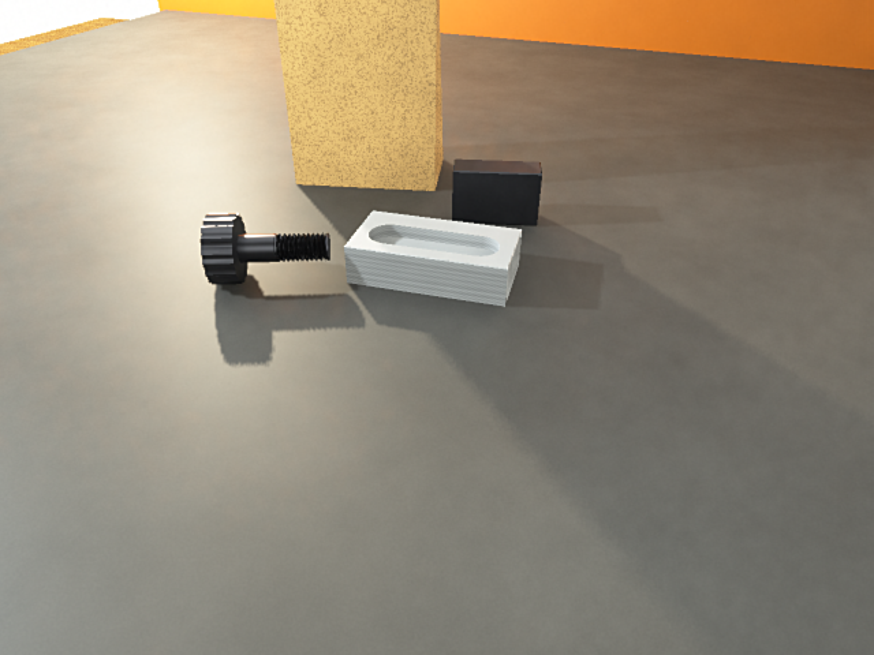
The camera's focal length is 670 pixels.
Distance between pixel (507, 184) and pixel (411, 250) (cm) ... 9.6
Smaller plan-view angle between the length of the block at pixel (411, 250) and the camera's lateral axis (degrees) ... 15
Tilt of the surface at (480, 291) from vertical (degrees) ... 0
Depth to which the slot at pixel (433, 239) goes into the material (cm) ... 0.8
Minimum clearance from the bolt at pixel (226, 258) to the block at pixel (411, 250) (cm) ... 0.9
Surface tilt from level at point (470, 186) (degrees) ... 90
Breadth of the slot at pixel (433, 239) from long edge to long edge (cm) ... 2.3
